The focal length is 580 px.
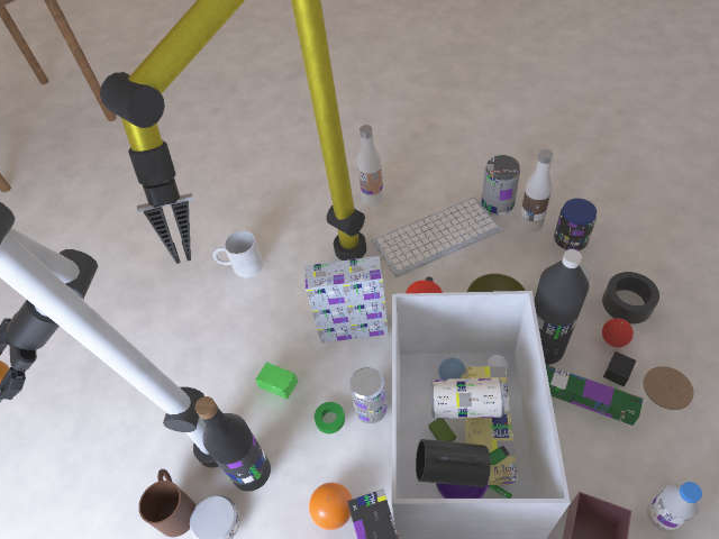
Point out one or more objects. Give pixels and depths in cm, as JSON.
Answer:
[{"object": "ball", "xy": [451, 368], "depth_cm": 115.7}, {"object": "keyboard", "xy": [436, 236], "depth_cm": 142.9}, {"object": "coaster", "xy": [669, 387], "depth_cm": 114.6}]

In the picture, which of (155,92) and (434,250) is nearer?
(155,92)

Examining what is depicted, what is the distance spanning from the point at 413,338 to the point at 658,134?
99.6cm

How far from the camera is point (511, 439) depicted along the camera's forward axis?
102.6 centimetres

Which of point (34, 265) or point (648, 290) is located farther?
point (648, 290)

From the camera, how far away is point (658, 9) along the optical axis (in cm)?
200.3

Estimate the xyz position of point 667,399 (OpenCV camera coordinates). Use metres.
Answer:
(0.616, 0.259, 1.131)

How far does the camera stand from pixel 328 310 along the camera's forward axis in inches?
46.92

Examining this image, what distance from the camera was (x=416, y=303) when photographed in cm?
109.7

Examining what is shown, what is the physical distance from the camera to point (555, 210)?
1.47m

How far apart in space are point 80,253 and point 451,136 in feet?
3.72

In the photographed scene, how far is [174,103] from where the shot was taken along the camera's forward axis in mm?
1897

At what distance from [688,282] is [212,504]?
1122mm

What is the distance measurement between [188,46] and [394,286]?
0.72 meters

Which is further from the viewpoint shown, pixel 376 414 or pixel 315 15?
pixel 376 414

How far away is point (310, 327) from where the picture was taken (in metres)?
1.32

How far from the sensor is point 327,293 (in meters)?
1.15

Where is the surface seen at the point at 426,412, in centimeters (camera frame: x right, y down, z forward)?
(13.6, 29.0, 116.4)
